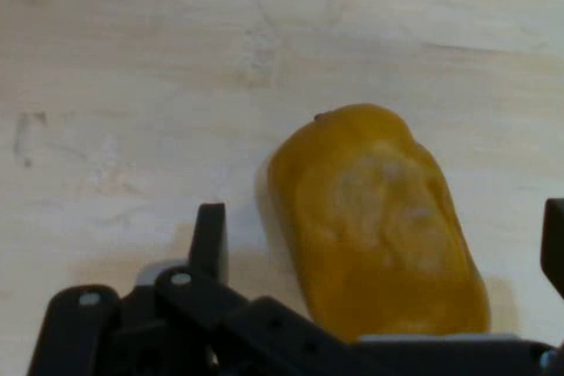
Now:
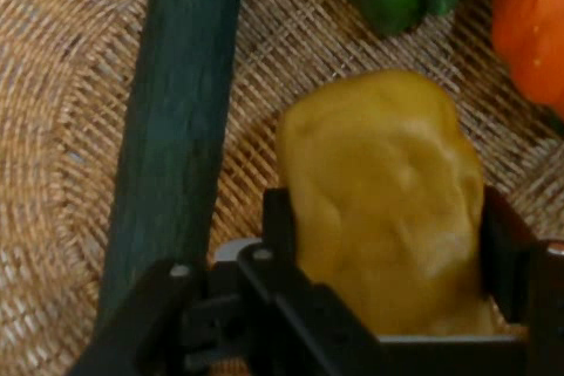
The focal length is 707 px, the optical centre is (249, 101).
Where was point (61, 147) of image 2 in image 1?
out of view
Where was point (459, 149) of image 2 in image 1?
moved
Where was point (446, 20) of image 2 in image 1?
out of view
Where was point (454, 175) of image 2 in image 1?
moved
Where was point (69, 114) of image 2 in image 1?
out of view
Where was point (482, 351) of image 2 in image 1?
on the gripper
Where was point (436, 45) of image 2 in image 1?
out of view
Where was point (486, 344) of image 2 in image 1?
on the gripper
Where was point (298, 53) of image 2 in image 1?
out of view
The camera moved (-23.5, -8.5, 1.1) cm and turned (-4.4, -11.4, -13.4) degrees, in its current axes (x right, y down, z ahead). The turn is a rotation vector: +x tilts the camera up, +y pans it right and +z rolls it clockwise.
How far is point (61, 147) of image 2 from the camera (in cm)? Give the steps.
Match in image 1: out of view, so can't triangulate
Depth ~ 33.1 cm
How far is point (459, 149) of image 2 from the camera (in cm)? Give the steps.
Match in image 1: it moved, so can't triangulate
Depth ~ 16.9 cm
